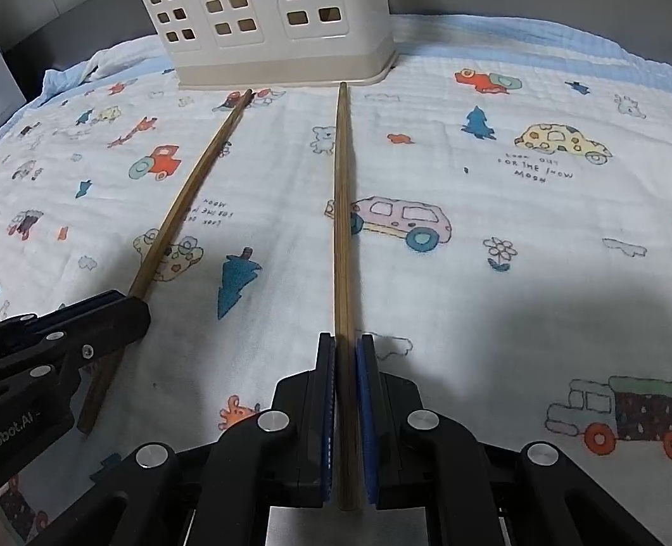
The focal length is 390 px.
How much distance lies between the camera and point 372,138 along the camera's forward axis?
7.90 inches

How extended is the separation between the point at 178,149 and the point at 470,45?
0.768 feet

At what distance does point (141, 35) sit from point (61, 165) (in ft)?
0.75

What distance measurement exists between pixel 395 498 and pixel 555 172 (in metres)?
0.16

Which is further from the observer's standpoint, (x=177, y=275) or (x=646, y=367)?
(x=177, y=275)

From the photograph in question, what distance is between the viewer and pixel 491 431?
0.350 ft

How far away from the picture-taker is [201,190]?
0.659 feet

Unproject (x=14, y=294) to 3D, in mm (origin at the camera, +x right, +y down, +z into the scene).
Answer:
(-207, 18, 188)

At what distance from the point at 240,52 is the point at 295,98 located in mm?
61

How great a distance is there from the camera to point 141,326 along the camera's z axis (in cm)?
14.9

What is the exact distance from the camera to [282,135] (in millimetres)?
217

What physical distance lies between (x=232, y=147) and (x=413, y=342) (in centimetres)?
16.1

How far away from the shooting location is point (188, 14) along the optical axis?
0.23 metres

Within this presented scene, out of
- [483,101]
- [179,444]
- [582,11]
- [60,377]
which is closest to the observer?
[60,377]

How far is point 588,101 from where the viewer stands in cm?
19.4

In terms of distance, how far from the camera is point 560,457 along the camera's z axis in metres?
0.06

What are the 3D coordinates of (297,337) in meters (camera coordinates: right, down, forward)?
(-0.014, 0.023, 0.139)

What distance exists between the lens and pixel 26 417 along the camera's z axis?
7.6 cm

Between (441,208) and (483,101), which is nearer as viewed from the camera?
(441,208)

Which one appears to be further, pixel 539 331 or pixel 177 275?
pixel 177 275

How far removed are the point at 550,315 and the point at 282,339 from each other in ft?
0.32

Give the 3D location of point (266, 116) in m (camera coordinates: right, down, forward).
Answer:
(-0.045, -0.100, 0.234)

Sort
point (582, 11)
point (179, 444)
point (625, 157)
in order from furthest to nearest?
point (582, 11) > point (625, 157) > point (179, 444)
